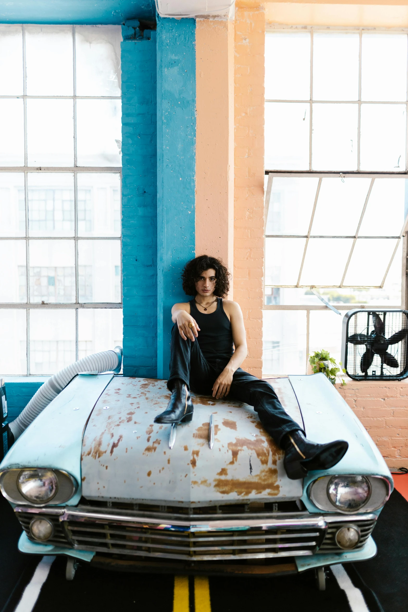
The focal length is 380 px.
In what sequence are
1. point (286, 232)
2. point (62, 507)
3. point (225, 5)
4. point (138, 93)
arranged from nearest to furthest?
point (62, 507), point (225, 5), point (138, 93), point (286, 232)

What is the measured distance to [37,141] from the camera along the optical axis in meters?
3.35

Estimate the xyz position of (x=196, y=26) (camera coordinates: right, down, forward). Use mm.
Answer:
(-50, -1904, 2586)

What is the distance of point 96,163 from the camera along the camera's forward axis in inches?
132

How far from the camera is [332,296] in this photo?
12.0 feet

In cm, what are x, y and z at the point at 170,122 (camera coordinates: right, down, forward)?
(-23, -127, 262)

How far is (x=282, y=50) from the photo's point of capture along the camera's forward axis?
329 cm

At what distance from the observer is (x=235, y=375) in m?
2.26

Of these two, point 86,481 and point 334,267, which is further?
point 334,267

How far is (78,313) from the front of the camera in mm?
3441

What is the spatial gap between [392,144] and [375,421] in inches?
95.2

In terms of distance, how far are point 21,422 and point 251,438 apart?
1998 mm

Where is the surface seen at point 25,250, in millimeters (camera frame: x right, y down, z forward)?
(-1600, -497, 3410)

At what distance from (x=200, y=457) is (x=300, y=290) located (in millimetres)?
2306

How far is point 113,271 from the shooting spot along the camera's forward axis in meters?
3.44

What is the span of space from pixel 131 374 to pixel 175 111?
1968mm

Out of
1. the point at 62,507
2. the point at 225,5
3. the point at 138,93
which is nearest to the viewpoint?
the point at 62,507

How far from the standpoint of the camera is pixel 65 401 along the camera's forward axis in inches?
82.3

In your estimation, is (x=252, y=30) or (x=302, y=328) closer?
(x=252, y=30)

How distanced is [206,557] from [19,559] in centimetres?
109

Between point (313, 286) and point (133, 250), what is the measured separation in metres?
1.71

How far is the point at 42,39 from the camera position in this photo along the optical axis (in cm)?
328

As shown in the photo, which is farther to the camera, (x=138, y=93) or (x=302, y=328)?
(x=302, y=328)
